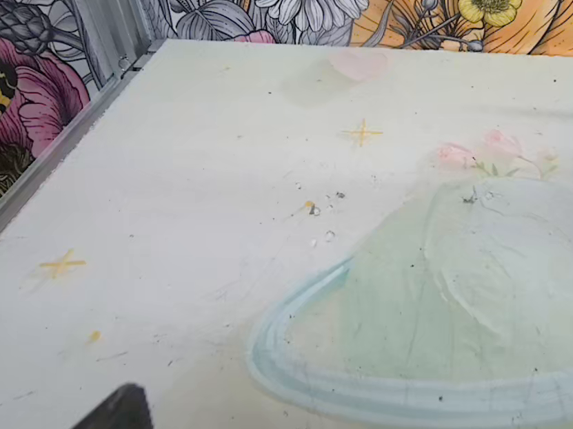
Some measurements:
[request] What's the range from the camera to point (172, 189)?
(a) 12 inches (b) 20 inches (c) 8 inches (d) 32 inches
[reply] a
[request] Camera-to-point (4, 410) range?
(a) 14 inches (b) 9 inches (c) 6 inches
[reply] b
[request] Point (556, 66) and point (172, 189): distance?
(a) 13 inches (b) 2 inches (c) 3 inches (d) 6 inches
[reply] a
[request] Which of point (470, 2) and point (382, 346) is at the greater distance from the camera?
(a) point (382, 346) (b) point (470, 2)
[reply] b
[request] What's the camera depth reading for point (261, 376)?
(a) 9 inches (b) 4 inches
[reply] a
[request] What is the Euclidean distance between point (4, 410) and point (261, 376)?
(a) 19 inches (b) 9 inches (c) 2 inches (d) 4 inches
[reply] d
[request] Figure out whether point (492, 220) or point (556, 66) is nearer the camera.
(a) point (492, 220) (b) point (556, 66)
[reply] a
